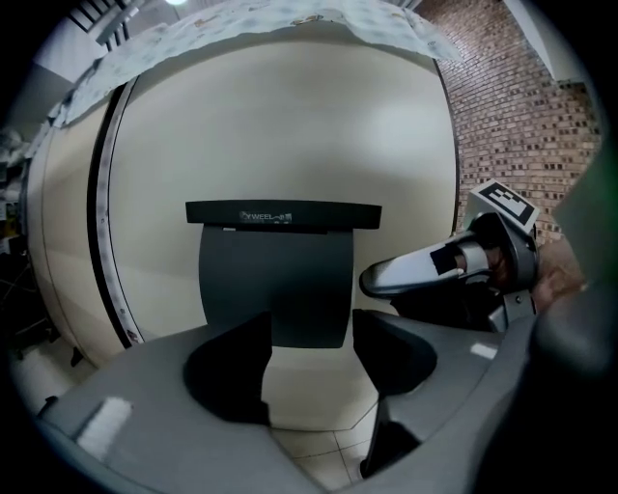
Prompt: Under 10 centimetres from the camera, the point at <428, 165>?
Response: Nope.

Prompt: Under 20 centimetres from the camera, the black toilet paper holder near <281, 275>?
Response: Yep.

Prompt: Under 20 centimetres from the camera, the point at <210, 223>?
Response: Yep.

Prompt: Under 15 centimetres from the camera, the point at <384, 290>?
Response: Yep.

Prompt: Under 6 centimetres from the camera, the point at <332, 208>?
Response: Nope.

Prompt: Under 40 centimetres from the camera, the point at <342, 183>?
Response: Yep.

